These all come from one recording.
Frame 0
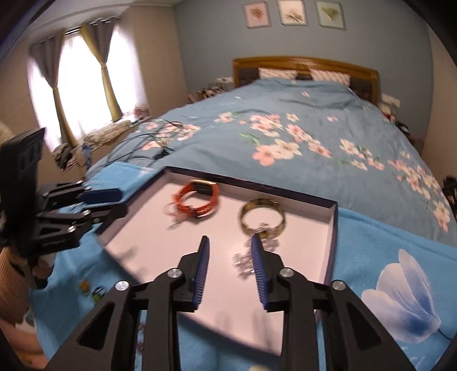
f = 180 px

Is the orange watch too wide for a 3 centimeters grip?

Yes

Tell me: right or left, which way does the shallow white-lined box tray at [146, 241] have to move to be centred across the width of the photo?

right

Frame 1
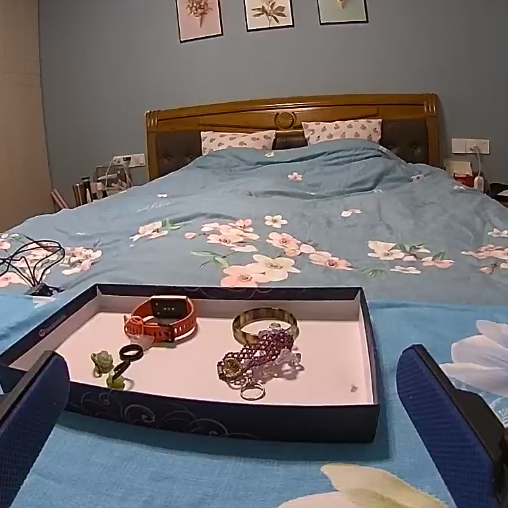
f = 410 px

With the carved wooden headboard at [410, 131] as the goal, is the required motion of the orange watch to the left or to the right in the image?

right

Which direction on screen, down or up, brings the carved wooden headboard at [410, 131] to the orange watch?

down

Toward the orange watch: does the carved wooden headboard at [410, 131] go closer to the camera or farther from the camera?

closer

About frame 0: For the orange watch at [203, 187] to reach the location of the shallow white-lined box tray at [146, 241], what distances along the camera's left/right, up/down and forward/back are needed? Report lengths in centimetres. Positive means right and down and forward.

(-7.8, +7.9, -4.7)

